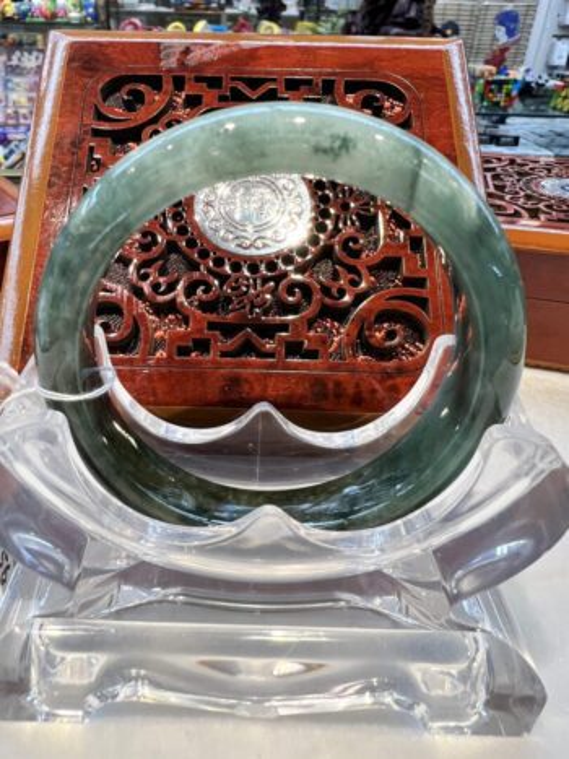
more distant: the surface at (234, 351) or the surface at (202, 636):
The surface at (234, 351).
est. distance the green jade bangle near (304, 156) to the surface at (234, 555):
6 cm.
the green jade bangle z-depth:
15 cm.
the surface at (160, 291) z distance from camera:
21 cm.
